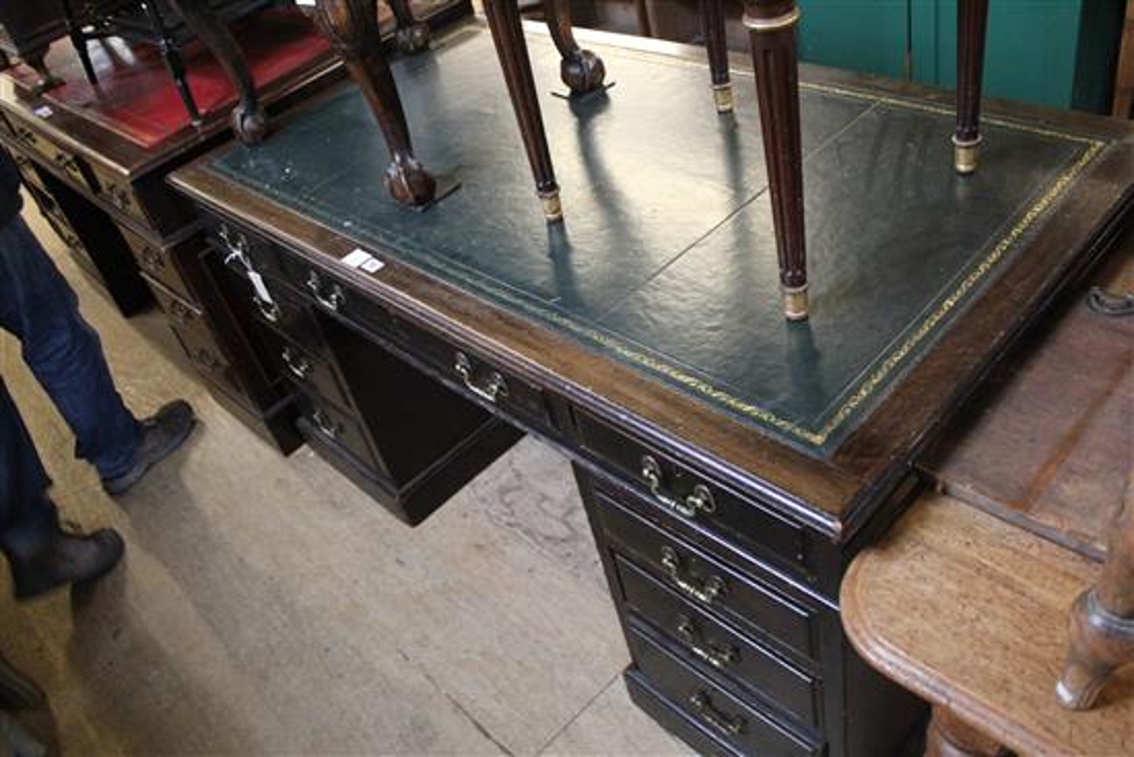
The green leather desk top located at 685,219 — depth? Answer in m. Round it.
2.1
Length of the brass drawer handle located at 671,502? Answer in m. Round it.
0.1
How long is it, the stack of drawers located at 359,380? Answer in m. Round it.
0.7
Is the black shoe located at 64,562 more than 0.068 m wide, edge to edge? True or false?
True.
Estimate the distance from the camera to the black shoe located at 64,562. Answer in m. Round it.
3.0
